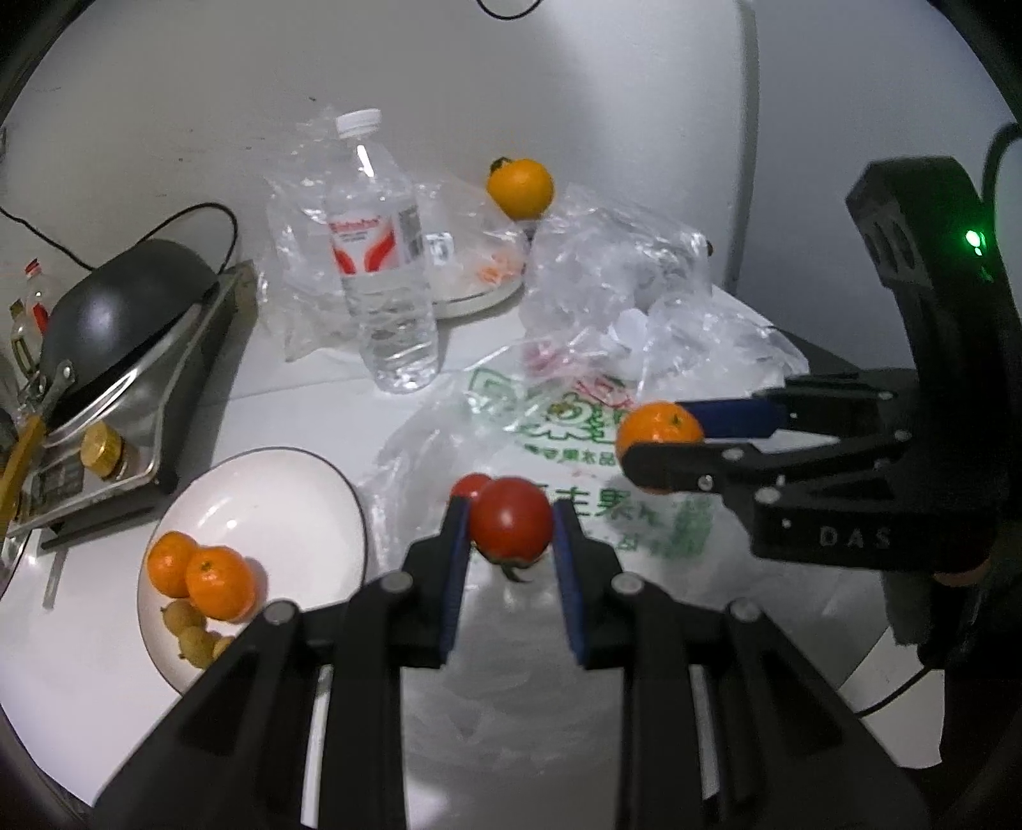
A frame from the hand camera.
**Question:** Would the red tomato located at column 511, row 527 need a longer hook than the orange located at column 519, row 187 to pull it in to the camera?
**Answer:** No.

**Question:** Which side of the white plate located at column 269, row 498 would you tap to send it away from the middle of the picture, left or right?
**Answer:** Right.

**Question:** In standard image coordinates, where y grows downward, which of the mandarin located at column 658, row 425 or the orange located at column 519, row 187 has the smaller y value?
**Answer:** The orange.

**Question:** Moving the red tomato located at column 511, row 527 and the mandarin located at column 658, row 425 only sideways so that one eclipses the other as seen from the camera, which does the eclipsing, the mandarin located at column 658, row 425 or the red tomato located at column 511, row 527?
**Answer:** The red tomato.

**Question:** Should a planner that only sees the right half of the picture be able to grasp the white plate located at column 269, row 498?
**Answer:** No.

